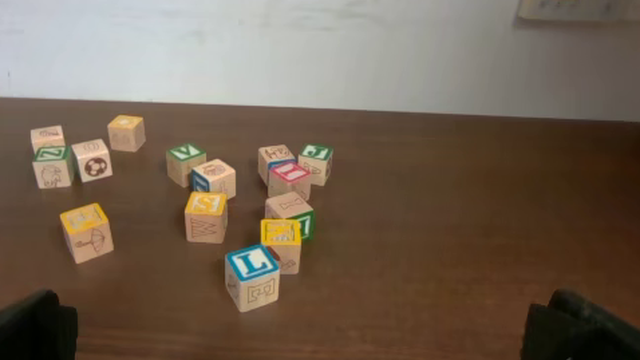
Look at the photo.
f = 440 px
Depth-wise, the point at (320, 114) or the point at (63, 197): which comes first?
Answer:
The point at (63, 197) sits closer.
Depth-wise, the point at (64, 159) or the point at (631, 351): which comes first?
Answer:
The point at (631, 351) sits closer.
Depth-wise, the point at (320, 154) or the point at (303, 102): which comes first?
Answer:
The point at (320, 154) sits closer.
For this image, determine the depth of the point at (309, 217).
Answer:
About 366 mm.
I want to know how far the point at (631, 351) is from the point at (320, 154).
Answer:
Roughly 386 mm in a straight line.
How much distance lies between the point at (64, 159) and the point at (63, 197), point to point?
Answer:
36 mm or so.
